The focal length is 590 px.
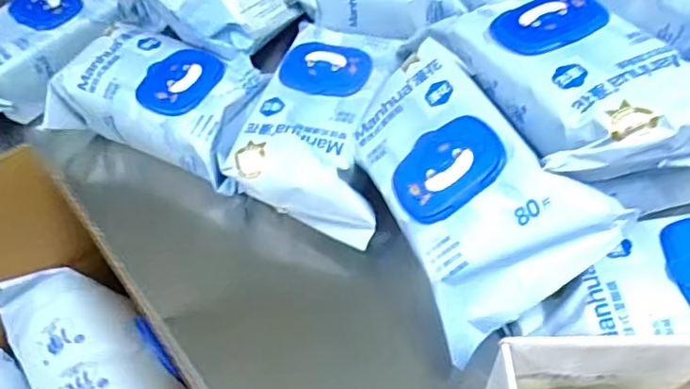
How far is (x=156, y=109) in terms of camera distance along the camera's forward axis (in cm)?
51.2

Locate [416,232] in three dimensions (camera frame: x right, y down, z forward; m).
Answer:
(0.050, 0.027, 0.413)

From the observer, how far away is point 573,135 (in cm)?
38.6

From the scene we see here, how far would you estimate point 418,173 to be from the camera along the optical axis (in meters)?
0.423

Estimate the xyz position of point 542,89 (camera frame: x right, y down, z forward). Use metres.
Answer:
(0.136, -0.072, 0.403)

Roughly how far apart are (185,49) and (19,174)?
264mm

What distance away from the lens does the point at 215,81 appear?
0.538 meters

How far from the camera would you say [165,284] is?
62.1 cm

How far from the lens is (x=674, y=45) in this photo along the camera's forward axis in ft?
1.332

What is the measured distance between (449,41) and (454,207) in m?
0.155

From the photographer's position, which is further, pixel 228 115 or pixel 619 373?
pixel 228 115

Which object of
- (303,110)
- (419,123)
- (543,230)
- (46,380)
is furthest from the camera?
(303,110)

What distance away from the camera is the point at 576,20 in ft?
1.420

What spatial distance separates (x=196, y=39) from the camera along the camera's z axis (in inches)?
21.27

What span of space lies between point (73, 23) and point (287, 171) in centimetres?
31.6

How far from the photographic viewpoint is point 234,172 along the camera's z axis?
48.5cm

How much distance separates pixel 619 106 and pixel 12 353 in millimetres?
410

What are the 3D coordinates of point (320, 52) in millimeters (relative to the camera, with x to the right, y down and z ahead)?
(-22, -129, 534)

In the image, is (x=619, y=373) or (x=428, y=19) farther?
(x=428, y=19)

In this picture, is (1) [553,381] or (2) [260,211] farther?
(2) [260,211]

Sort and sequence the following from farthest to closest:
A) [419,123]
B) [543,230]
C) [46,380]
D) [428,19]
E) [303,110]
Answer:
[428,19] > [303,110] > [419,123] > [543,230] > [46,380]

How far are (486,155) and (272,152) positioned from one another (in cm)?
17.3

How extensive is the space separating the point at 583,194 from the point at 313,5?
13.85 inches
